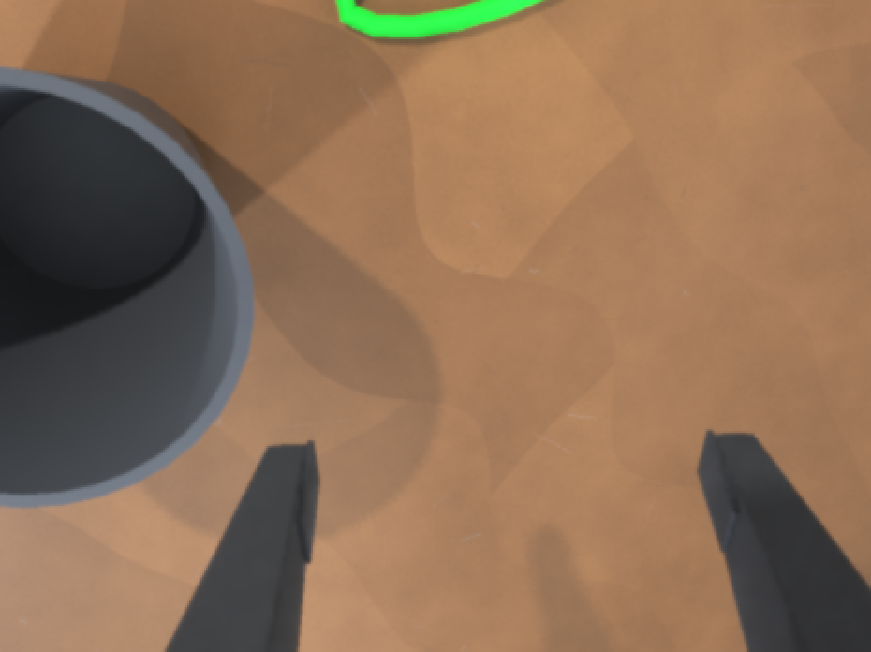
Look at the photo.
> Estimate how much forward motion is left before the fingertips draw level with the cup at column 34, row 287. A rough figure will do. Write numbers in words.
four inches
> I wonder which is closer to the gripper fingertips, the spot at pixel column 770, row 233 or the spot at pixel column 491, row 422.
the spot at pixel column 491, row 422
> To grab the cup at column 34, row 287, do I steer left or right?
left
